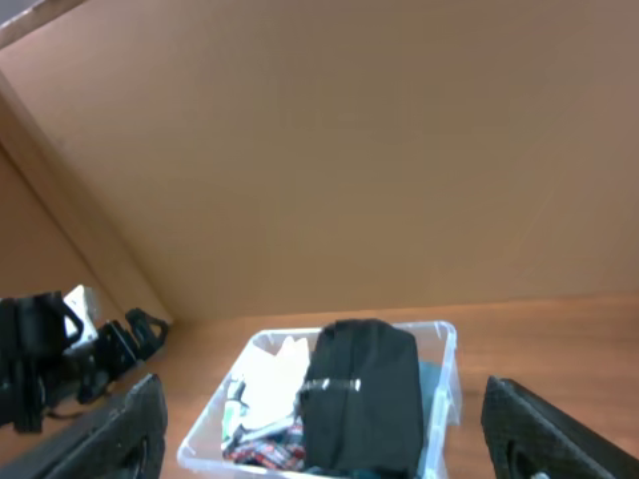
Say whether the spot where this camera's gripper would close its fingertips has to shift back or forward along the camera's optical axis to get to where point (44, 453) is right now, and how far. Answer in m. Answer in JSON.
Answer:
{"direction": "back", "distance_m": 0.034}

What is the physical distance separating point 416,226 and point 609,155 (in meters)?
0.331

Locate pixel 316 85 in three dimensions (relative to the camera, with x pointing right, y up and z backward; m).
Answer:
(-0.005, 0.262, -0.736)

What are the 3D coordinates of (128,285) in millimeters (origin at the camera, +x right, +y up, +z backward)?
(-536, -129, -1230)

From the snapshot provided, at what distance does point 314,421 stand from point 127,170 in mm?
750

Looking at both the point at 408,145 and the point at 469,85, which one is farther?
the point at 408,145

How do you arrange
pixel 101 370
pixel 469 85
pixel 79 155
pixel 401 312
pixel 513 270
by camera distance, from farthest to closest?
pixel 79 155 > pixel 401 312 > pixel 513 270 > pixel 469 85 > pixel 101 370

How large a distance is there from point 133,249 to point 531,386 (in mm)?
1010

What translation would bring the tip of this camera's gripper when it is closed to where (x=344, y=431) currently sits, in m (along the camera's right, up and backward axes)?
(0.029, -0.215, -0.463)

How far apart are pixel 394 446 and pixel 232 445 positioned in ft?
0.894

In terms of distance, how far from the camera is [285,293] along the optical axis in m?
1.062

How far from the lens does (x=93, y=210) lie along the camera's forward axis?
1.155m

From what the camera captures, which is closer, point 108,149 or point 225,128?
point 225,128

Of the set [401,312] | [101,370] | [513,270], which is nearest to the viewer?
[101,370]

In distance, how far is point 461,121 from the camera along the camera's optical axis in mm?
677

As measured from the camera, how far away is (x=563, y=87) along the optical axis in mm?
597

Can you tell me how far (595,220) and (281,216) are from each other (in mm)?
585

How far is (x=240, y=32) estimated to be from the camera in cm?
73.5

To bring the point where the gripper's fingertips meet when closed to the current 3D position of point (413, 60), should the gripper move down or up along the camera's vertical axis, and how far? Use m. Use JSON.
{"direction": "up", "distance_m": 0.309}

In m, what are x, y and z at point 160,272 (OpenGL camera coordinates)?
(-0.437, -0.090, -1.203)

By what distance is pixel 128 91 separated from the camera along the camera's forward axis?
0.894 metres

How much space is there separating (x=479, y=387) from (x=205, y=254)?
70.5cm

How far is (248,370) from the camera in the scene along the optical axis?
748 millimetres

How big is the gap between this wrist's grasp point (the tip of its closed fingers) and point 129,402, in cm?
4.1

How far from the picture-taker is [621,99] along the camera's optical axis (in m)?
0.578

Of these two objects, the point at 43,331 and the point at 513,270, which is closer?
the point at 43,331

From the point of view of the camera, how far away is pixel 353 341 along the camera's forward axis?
2.183 feet
